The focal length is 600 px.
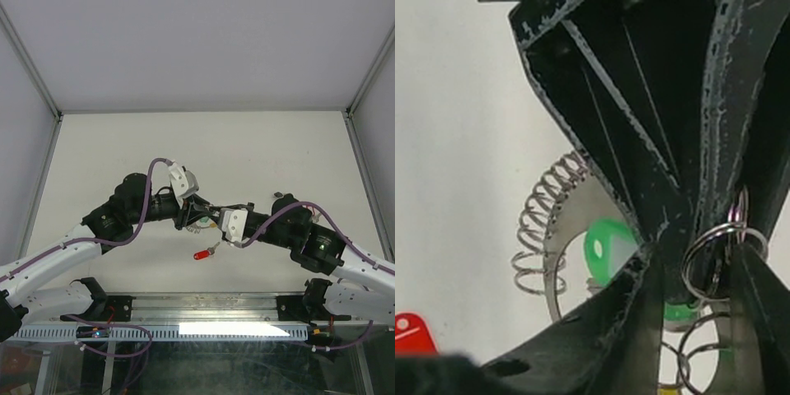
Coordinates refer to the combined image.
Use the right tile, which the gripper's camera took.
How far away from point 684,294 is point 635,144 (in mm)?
42

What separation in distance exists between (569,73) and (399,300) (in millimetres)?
252

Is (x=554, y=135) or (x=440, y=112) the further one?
(x=554, y=135)

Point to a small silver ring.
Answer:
[715, 263]

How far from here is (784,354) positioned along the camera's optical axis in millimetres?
77

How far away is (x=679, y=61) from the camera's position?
0.443ft

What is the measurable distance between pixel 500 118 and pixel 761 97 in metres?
0.317

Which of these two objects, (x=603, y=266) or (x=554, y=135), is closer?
(x=603, y=266)

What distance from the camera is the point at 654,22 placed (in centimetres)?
13.7

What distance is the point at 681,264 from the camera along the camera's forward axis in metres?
0.155

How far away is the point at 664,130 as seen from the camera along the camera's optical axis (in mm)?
145

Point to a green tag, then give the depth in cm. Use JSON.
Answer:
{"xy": [612, 249], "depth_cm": 19.0}

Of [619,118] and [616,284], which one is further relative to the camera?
[619,118]

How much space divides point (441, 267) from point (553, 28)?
0.268m

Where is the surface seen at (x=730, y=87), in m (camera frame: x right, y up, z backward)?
(0.028, 0.023, -0.120)

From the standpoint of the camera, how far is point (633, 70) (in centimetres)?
14.5

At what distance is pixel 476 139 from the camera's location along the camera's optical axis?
16.89 inches

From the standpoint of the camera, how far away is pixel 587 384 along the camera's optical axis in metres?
0.065

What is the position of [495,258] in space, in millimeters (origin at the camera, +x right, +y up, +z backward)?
(-60, -39, -404)
